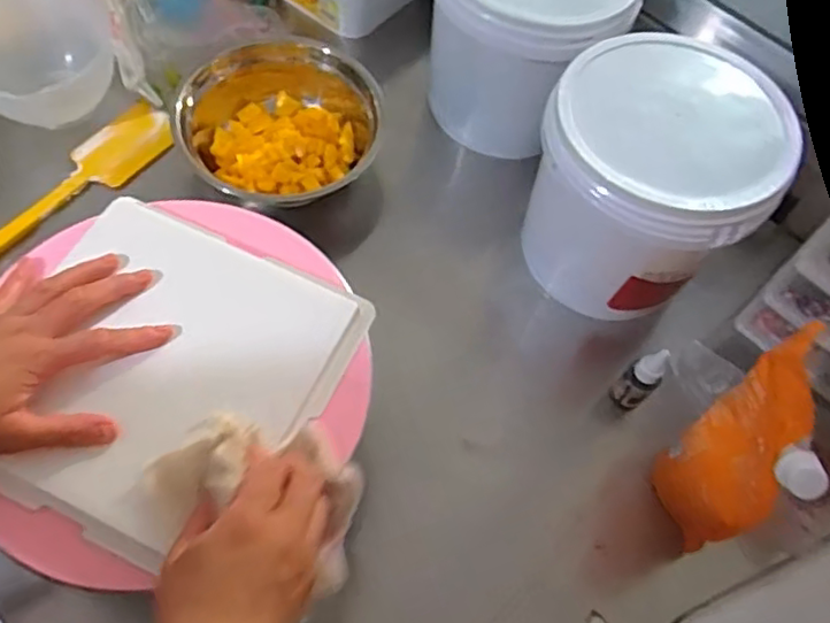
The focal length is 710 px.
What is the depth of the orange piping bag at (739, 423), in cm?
54.9
